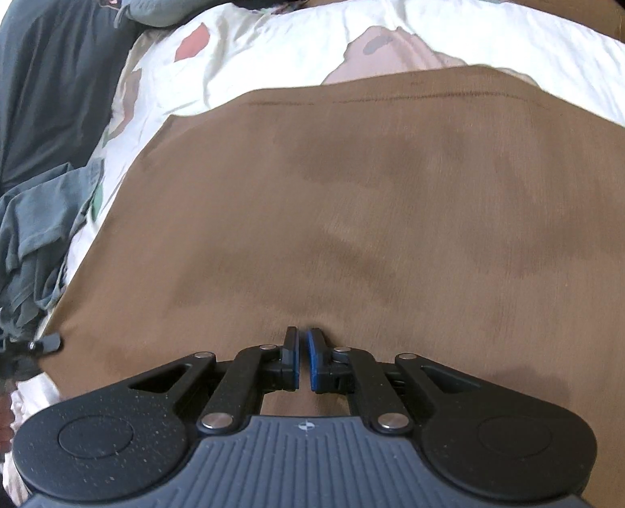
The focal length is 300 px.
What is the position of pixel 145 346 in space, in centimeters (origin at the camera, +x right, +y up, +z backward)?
(-12.8, -7.1, -19.4)

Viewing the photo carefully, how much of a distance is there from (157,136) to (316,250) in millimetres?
271

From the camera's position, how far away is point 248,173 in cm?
21.5

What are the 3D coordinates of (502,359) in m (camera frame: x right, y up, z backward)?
(0.084, -0.046, -0.106)

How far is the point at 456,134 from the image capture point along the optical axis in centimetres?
15.5

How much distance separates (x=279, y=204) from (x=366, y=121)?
0.270ft

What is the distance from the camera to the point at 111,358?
0.201 metres

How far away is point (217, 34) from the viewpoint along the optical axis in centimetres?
32.2

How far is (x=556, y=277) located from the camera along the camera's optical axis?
0.342 feet

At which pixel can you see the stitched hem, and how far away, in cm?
[392, 98], 18.5 cm

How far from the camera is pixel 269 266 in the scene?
17.8 cm

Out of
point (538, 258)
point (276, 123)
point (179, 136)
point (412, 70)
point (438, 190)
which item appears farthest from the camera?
point (179, 136)

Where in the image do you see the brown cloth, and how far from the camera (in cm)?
(351,215), 16.6 cm

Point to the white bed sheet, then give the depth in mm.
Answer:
(295, 50), 267 mm

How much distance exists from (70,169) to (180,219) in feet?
1.441

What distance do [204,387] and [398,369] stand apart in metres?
0.056

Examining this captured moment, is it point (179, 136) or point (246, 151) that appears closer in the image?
point (246, 151)

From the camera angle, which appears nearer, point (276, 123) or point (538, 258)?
point (538, 258)

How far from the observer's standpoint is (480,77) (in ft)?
0.521

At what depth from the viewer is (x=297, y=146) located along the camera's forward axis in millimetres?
203
